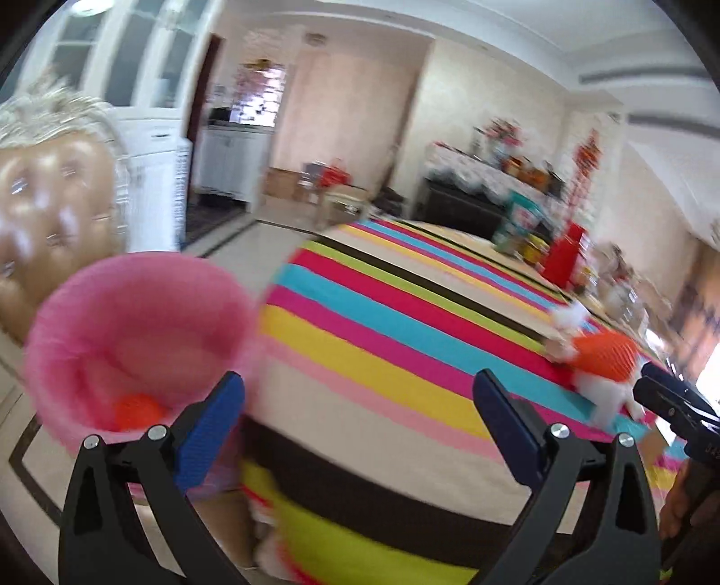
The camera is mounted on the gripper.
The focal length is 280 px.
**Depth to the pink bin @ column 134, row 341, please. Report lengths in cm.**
27.0

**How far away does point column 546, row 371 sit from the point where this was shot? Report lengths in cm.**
34.2

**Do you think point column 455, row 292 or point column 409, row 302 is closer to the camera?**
point column 409, row 302

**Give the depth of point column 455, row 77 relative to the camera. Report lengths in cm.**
207.2

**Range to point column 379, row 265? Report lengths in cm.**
50.9

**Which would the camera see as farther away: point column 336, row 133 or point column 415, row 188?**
point column 336, row 133

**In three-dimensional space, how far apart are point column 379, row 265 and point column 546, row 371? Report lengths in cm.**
34.7

